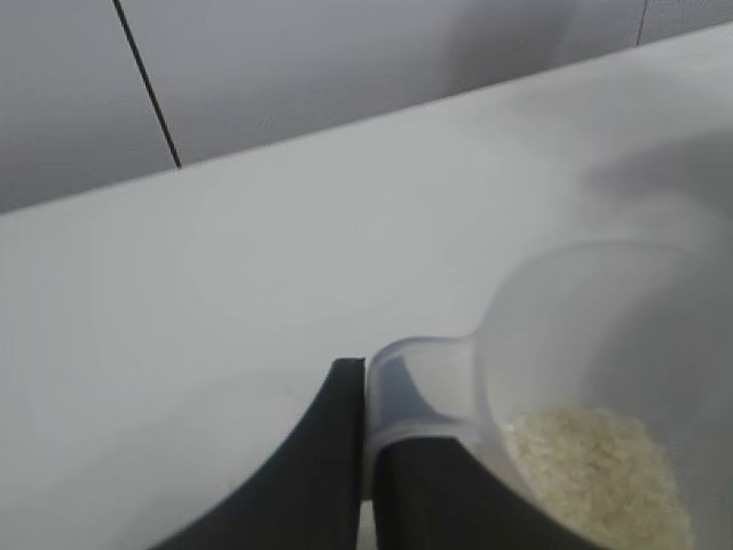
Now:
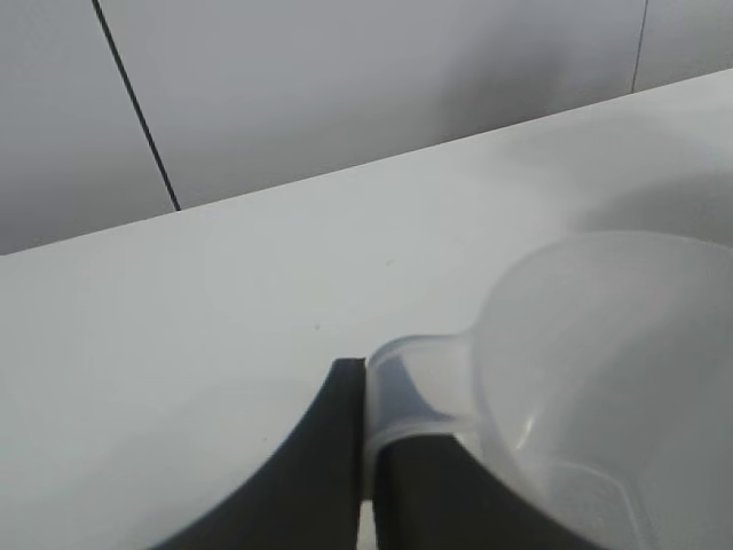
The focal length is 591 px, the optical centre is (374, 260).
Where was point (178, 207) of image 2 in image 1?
[178, 163]
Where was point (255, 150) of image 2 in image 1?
[257, 102]
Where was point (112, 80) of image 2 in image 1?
[110, 26]
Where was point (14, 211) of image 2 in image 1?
[10, 164]
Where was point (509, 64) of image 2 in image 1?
[513, 15]
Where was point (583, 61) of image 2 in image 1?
[588, 12]
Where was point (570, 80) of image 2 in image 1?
[575, 32]
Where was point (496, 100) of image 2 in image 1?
[500, 52]
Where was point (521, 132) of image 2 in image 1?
[528, 82]
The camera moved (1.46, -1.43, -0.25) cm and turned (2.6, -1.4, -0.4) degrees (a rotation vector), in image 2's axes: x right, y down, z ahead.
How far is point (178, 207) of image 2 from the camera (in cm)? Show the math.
Match in image 1: (178, 163)
Lens distortion: small
Without the rotation = (178, 163) rotated by (-2.6, 1.4, 0.4) degrees = (196, 190)
Disparity in x = 196 - 178 = 18 px
Pixels from centre = 196 - 374 = -178 px
Depth = (focal length * move right - pixels from centre * move ahead) / disparity = (591 * 1.46 - (-178) * (-0.25)) / 18 = (862.86 - 44.5) / 18 = 818.36 / 18 = 45.5 cm
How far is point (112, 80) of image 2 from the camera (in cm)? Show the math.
Match in image 1: (110, 26)
Lens distortion: small
Without the rotation = (110, 26) rotated by (-2.6, 1.4, 0.4) degrees = (133, 57)
Disparity in y = 57 - 80 = -23 px
Pixels from centre = 57 - 260 = -203 px
Depth = (focal length * move down - pixels from centre * move ahead) / disparity = (591 * (-1.43) - (-203) * (-0.25)) / (-23) = (-845.13 - 50.75) / (-23) = -895.88 / (-23) = 39.0 cm
